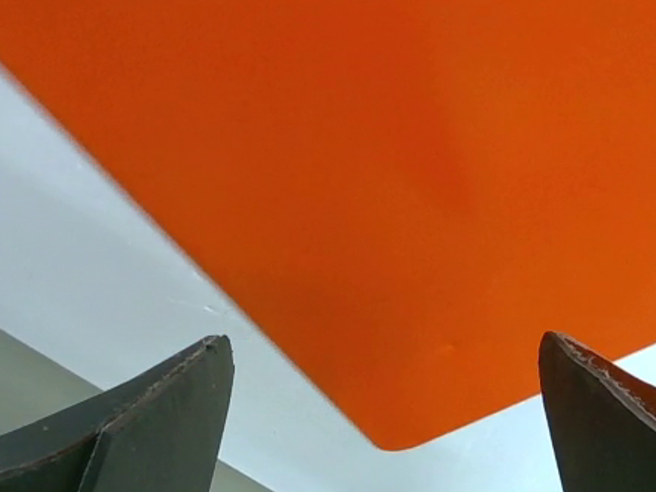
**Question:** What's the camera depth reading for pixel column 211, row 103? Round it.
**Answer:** The photo places pixel column 211, row 103 at a depth of 0.13 metres.

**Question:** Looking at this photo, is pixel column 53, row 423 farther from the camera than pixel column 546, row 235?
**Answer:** No.

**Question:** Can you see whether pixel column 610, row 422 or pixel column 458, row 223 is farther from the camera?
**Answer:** For pixel column 610, row 422 versus pixel column 458, row 223, the deeper object is pixel column 458, row 223.

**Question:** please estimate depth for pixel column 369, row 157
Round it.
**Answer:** Pixel column 369, row 157 lies at roughly 0.14 metres from the camera.

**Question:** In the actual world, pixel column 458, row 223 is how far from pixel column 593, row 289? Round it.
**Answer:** A string stretched from pixel column 458, row 223 to pixel column 593, row 289 would measure 0.05 metres.

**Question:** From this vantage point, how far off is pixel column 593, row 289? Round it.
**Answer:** The photo places pixel column 593, row 289 at a depth of 0.17 metres.

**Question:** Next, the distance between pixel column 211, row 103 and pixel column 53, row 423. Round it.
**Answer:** A string stretched from pixel column 211, row 103 to pixel column 53, row 423 would measure 0.07 metres.

